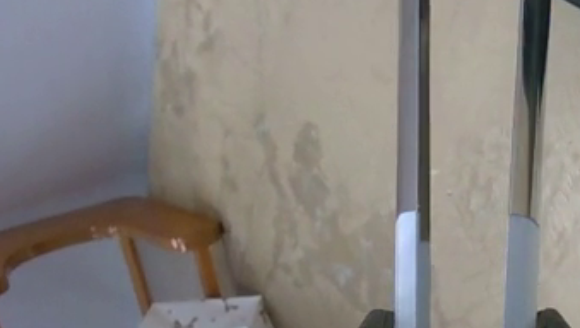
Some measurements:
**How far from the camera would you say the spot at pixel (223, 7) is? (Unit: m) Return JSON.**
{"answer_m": 0.469}

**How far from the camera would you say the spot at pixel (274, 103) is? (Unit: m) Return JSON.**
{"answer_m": 0.449}

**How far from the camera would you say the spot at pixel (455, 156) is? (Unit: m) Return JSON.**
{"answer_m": 0.319}

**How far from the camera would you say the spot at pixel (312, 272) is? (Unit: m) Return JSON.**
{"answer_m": 0.465}

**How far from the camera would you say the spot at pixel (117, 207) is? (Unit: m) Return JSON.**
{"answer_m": 0.663}

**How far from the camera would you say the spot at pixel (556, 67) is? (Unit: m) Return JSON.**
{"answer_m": 0.258}

